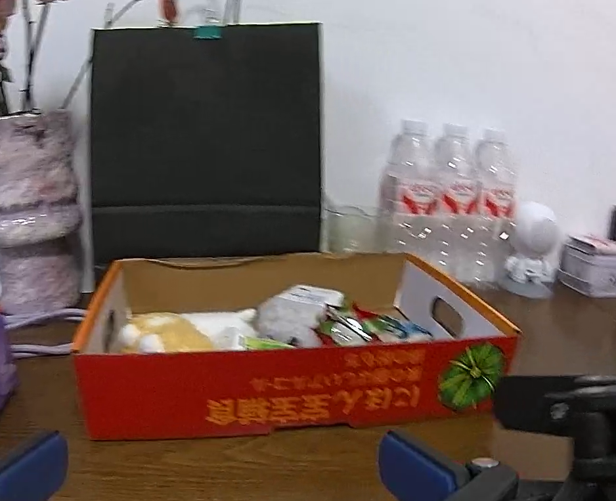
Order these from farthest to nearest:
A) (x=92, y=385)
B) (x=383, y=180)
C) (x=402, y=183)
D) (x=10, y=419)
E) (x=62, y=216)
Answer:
(x=383, y=180), (x=402, y=183), (x=62, y=216), (x=10, y=419), (x=92, y=385)

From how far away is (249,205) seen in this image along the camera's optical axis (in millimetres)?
523

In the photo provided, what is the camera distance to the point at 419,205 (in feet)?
2.031

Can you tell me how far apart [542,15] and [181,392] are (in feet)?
2.424

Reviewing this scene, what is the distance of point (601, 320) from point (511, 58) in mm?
390

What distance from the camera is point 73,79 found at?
552 mm

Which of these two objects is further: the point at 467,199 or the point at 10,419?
the point at 467,199

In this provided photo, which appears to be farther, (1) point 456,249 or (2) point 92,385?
(1) point 456,249

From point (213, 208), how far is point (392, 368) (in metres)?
0.275

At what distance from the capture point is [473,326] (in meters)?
0.416

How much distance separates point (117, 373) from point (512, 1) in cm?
72.2

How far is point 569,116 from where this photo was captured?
0.692 m

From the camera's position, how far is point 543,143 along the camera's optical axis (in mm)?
695

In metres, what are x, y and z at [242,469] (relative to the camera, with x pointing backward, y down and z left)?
(-0.289, 0.140, 0.039)

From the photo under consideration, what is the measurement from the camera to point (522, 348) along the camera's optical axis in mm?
493

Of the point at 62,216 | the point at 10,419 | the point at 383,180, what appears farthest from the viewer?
the point at 383,180

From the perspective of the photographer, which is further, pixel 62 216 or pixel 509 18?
pixel 509 18

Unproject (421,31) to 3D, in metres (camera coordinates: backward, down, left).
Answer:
(-0.621, -0.304, -0.166)

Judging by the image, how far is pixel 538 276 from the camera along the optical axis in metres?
0.683

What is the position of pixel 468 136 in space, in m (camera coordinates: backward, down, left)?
(-0.670, -0.166, -0.233)

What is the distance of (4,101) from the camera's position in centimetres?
43.3

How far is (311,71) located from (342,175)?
185 mm

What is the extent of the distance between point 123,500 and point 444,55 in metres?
0.649
